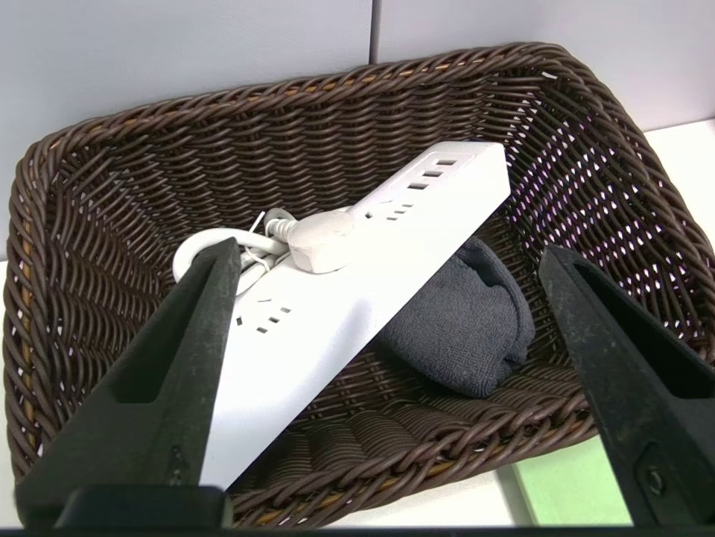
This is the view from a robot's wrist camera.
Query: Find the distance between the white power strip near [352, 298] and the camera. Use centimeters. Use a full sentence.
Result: The z-distance from the camera to the white power strip near [352, 298] is 19.9 cm.
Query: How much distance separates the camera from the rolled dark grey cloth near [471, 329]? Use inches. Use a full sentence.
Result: Along the camera's viewing axis, the rolled dark grey cloth near [471, 329] is 9.4 in out.
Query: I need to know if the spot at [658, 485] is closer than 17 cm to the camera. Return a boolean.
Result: true
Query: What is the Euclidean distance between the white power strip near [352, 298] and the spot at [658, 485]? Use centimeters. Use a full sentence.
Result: The Euclidean distance from the white power strip near [352, 298] to the spot at [658, 485] measures 13.5 cm.
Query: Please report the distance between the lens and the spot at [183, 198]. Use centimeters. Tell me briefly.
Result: The depth of the spot at [183, 198] is 28.0 cm.
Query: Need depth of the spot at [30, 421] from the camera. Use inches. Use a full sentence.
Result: The spot at [30, 421] has a depth from the camera of 6.9 in.
